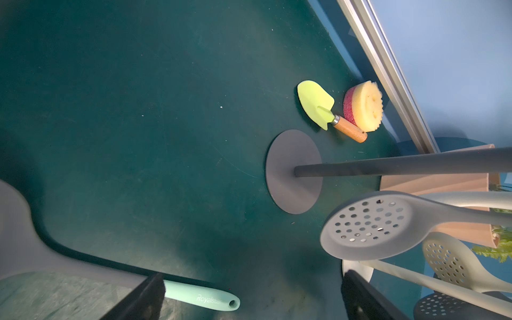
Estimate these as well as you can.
Getting the TCP in line with the handle at <340, 123> takes 174mm to the right and 10mm up.
The approach depth from the fingertips to the handle at <340, 123> is about 296mm.
